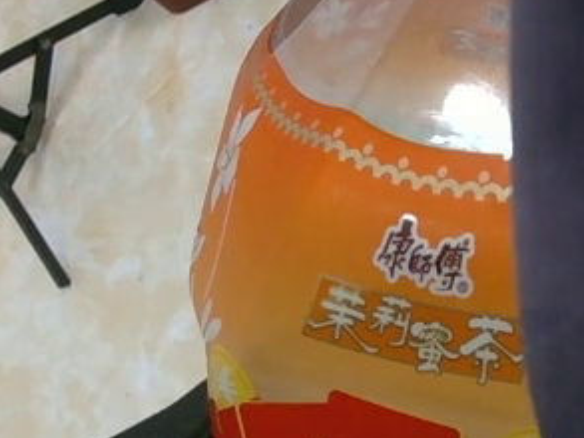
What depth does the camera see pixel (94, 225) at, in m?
0.519 meters.
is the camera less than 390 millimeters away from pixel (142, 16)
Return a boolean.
False
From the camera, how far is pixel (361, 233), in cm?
8.5 centimeters.
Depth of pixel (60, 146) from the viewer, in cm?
56.0 centimeters.
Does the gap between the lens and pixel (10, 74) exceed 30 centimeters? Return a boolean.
True
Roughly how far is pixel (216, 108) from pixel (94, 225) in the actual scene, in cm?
9.9 centimeters.
